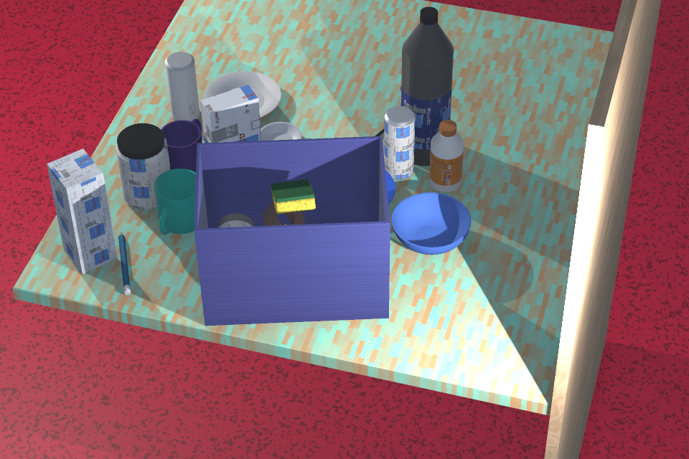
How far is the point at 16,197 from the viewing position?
13.433ft

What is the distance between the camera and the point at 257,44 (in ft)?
10.06

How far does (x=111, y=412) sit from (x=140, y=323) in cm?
105.8

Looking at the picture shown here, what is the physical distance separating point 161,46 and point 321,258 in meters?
0.80

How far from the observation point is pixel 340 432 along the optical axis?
3.54 m

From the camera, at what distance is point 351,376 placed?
365.8 centimetres

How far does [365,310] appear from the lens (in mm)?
2545

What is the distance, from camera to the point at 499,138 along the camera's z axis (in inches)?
112.80

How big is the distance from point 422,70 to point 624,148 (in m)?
0.38

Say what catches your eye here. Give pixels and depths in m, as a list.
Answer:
- bowl (430,223): 2.707 m
- pencil (124,264): 2.639 m

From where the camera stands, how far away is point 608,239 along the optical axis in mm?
2814

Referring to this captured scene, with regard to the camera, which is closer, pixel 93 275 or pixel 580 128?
pixel 93 275

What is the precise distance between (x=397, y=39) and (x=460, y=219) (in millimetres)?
534

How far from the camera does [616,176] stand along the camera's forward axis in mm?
2601

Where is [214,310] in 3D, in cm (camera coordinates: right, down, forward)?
(-21.0, 13.1, 252.8)

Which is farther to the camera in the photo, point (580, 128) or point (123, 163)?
point (580, 128)

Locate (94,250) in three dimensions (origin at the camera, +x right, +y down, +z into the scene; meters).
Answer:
(-0.417, 0.035, 2.618)
